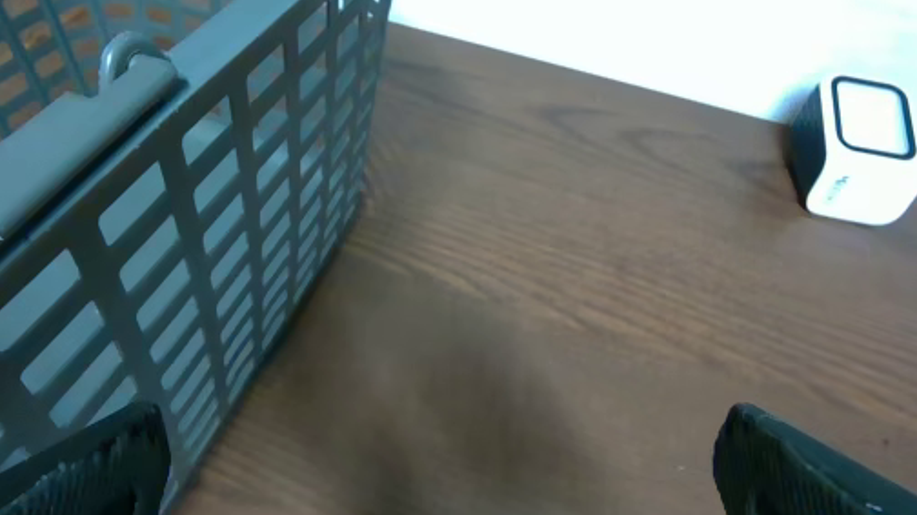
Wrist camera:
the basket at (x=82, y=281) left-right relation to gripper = left
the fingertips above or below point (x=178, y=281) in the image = below
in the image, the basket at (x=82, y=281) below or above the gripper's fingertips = above
